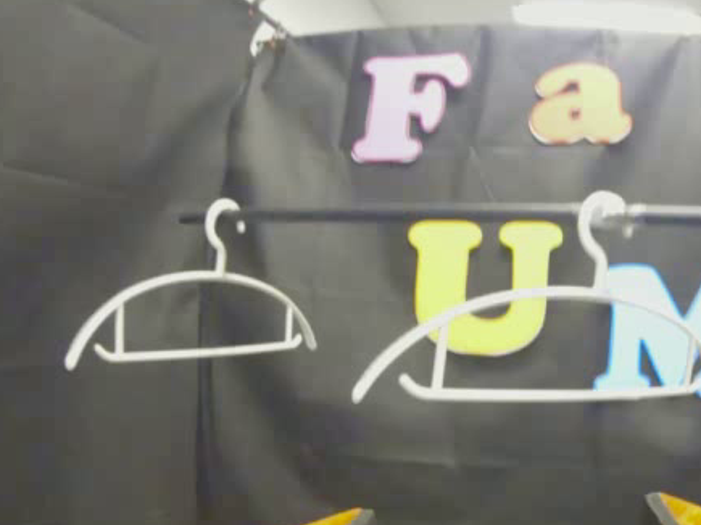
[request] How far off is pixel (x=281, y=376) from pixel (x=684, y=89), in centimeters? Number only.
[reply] 124.1
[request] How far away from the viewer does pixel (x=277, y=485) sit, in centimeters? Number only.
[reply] 112.9
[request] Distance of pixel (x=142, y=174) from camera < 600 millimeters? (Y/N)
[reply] N
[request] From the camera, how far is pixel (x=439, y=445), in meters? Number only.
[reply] 1.023
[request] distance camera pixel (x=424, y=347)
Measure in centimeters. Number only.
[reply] 108.2
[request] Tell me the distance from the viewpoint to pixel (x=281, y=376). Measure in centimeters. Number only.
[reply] 117.9
